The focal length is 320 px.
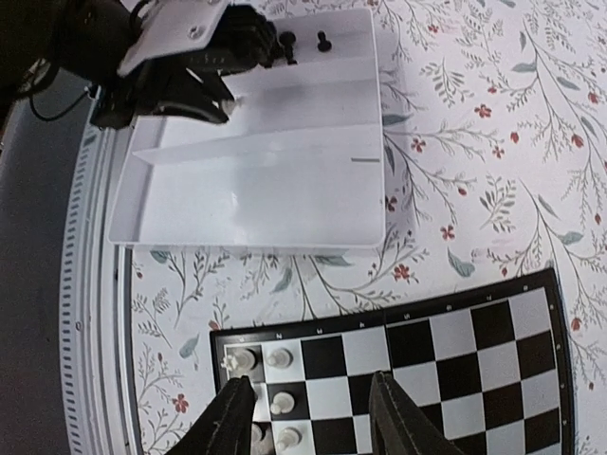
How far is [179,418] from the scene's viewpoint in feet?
0.82

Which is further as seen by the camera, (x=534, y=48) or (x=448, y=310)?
(x=534, y=48)

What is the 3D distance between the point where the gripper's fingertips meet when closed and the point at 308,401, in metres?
0.15

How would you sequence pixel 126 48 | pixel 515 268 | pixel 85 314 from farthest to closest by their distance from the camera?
pixel 85 314 > pixel 515 268 > pixel 126 48

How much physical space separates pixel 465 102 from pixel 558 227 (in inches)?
5.73

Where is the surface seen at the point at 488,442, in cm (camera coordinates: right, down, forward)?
(13.4, 15.8, 17.3)

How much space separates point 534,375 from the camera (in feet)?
0.59

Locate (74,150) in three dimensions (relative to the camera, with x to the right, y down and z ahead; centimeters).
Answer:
(-35.5, -11.6, 40.2)

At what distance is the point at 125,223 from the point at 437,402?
331mm

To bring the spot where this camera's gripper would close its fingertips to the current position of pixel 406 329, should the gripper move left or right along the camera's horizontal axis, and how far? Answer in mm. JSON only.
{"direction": "right", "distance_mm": 71}

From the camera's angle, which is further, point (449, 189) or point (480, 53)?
point (480, 53)

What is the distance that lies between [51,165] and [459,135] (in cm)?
57.7

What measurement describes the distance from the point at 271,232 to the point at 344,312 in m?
0.09

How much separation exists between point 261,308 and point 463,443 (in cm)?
19.5

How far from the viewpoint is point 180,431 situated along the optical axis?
246 millimetres

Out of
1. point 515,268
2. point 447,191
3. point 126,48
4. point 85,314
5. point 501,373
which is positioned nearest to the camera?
point 126,48

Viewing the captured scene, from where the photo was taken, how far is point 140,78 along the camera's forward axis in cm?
17.0

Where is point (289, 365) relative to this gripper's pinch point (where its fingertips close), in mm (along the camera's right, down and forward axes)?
(-13, 53, 135)

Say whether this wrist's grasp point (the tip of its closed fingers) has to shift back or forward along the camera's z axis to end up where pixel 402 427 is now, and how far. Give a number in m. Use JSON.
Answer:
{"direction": "back", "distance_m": 0.030}

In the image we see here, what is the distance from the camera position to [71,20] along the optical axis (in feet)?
0.42

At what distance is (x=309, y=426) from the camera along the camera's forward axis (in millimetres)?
210

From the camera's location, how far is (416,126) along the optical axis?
0.28 m

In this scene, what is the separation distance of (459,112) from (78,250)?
45.9cm

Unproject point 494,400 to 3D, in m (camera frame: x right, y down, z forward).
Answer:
(0.137, 0.126, 0.182)

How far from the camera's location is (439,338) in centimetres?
20.8

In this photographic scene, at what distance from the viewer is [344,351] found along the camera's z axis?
0.22m

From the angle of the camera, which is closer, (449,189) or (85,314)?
(449,189)
